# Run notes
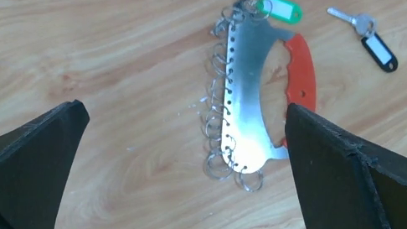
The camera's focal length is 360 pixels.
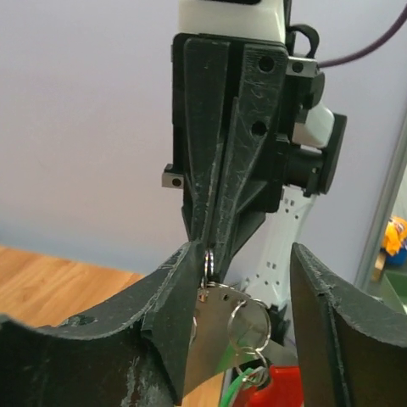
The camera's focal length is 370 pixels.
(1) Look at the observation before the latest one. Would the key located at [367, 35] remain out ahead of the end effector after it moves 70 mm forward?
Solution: yes
